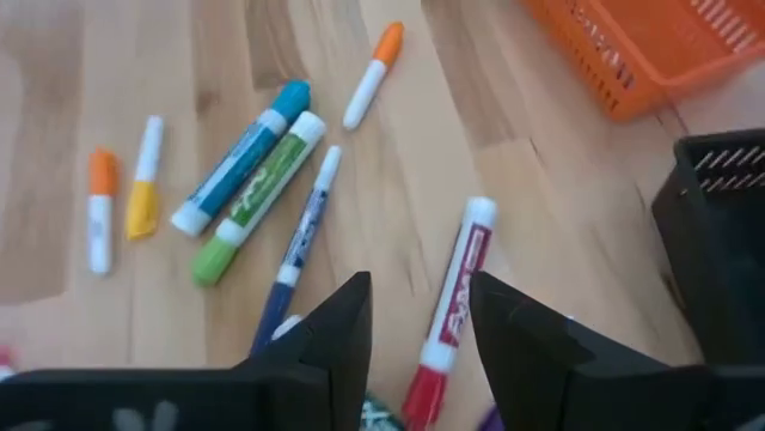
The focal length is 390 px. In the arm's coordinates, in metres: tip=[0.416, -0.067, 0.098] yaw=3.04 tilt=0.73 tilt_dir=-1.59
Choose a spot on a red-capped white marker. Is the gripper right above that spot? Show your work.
Red-capped white marker: pixel (451, 310)
Where the gripper would land: (417, 322)
Offset right in the image ≈ 0.017 m
Offset up in the image ≈ 0.004 m
Image right, in the arm's axes = (cos(yaw), sin(yaw)) = (cos(3.04), sin(3.04)) = (-0.995, 0.101)
Image up, in the arm's axes = (-sin(yaw), cos(yaw)) = (-0.101, -0.995)
Move = offset right * image right + offset up * image up = 0.017 * (-0.995, 0.101) + 0.004 * (-0.101, -0.995) = (-0.017, -0.002) m
Target = tip + move = (0.416, -0.067) + (-0.017, -0.002) = (0.399, -0.069) m
Length of the move = sqrt((-0.017)^2 + (-0.002)^2) = 0.017 m
Lined up (within 0.02 m)? 0.017 < 0.02, so yes
